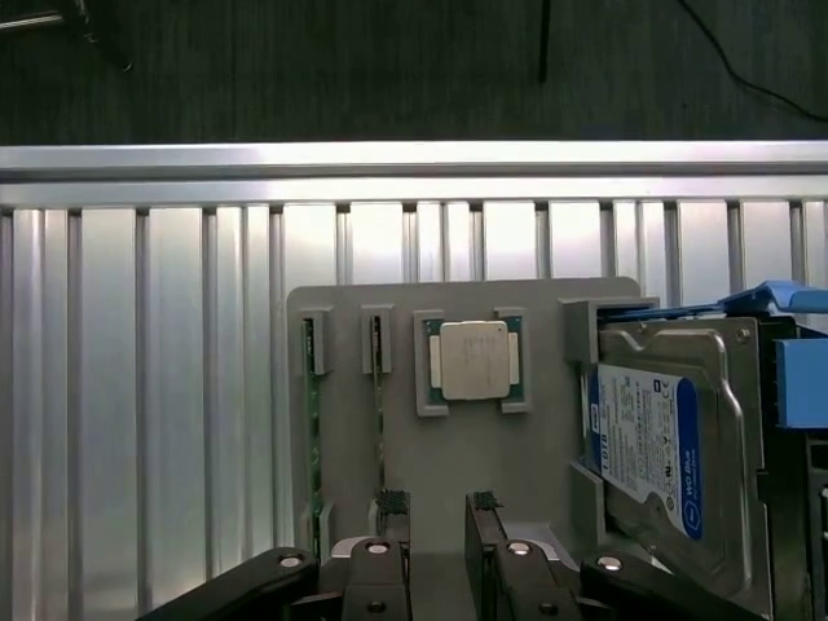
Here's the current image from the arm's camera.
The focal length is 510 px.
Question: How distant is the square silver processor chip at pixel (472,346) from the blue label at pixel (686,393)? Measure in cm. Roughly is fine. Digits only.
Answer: 12

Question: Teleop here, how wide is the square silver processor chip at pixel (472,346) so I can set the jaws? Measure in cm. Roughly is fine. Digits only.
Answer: 4

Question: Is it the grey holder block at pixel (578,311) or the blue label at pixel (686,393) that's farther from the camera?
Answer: grey holder block

